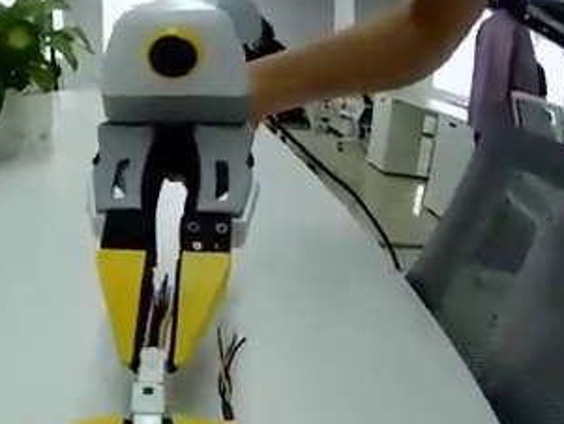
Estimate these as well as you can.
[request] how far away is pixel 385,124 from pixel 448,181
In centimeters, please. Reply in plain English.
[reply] I'd say 131 centimeters.
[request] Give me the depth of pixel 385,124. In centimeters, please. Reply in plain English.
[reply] Its depth is about 396 centimeters.
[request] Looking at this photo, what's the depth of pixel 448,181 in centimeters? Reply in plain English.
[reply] About 284 centimeters.
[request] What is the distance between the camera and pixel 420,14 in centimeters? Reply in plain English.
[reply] The depth is 35 centimeters.
